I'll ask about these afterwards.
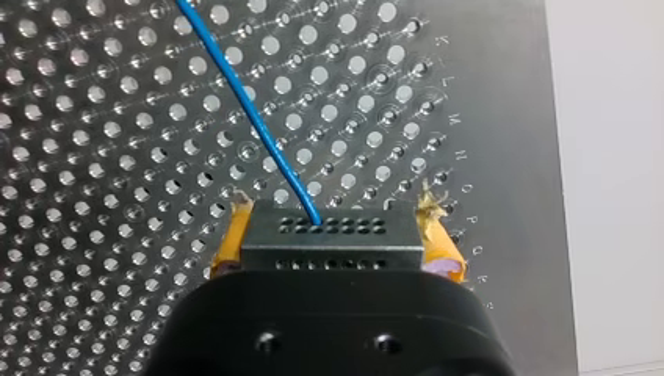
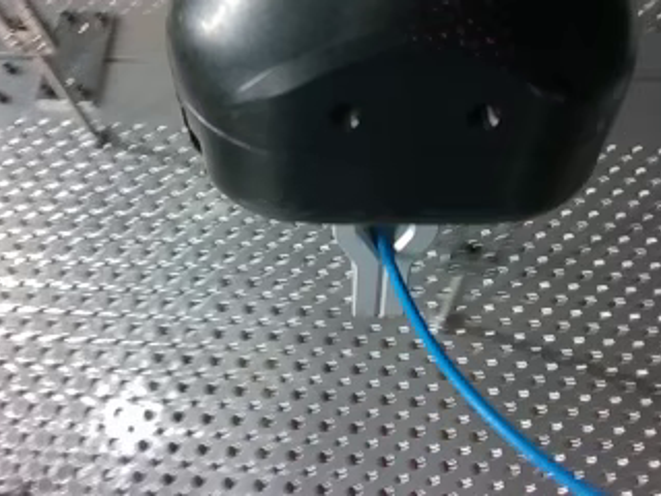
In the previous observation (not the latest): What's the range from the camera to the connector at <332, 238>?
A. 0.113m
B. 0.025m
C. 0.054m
A.
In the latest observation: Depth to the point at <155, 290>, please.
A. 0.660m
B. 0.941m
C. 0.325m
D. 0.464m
D.
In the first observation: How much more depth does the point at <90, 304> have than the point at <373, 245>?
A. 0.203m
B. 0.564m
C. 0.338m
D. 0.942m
A.
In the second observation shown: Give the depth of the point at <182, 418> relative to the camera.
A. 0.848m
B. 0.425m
B.
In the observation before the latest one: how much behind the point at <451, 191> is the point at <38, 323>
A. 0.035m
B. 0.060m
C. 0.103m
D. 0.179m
B.
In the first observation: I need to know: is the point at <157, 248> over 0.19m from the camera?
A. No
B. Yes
B.
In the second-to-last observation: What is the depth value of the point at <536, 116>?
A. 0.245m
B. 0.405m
A.
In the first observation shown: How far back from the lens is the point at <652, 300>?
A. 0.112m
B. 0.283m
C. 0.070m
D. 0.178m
B.
